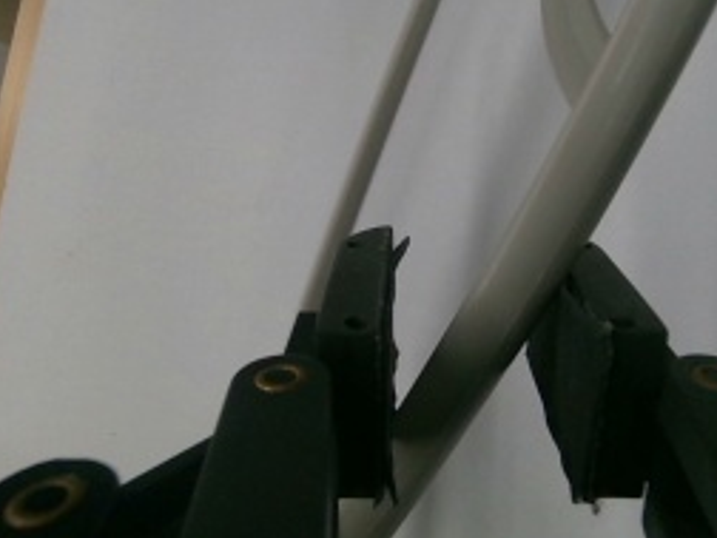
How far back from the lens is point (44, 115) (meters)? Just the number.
0.404
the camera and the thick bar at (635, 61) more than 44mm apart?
yes
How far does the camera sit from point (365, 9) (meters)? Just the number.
0.249
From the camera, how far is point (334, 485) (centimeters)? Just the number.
6.4
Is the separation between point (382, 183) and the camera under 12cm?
no
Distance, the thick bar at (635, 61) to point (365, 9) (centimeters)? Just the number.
19.5
